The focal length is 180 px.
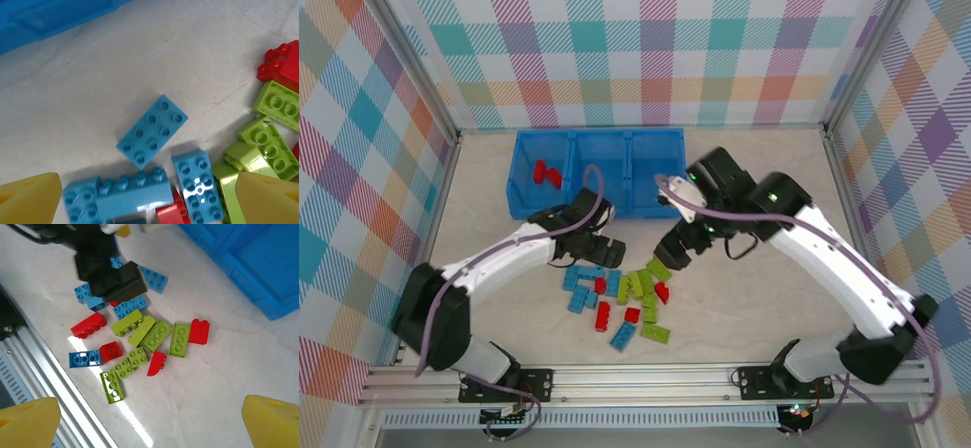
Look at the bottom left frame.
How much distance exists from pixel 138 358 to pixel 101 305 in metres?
0.131

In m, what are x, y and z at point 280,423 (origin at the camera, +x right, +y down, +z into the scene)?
(0.049, 0.032, 0.068)

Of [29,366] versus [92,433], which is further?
[29,366]

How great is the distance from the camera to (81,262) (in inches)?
8.47

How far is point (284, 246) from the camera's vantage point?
0.350 meters

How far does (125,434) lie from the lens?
0.357m

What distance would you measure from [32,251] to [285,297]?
54.4cm

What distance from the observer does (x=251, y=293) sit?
0.315 m

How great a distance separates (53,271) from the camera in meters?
0.409

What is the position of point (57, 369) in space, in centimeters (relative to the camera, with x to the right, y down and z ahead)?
(-19.1, 7.0, 38.7)

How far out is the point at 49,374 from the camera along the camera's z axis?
38.8 centimetres

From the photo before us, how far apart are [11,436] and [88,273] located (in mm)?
185

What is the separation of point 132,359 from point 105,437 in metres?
0.166

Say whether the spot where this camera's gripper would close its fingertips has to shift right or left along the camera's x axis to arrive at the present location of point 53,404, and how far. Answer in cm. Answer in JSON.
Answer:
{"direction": "left", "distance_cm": 4.7}

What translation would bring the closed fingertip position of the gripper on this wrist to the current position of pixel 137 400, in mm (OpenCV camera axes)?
(-21, 90, 267)

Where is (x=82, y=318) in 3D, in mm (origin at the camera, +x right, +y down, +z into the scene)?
(-137, -40, 390)

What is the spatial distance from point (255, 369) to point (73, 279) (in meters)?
0.414

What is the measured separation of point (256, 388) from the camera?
33.6 cm

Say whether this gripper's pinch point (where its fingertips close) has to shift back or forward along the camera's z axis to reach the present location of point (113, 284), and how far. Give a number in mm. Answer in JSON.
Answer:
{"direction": "forward", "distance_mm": 123}

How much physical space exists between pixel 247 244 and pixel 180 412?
0.352 metres

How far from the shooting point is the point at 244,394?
0.337 m

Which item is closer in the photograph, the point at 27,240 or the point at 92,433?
the point at 92,433

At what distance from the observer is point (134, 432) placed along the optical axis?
13.98 inches

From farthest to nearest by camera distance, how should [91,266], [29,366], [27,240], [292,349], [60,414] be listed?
1. [27,240]
2. [29,366]
3. [292,349]
4. [91,266]
5. [60,414]

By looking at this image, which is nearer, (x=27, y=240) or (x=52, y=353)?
(x=52, y=353)

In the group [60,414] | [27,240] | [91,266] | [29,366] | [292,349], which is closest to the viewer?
[60,414]

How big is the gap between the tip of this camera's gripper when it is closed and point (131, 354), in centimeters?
25.9
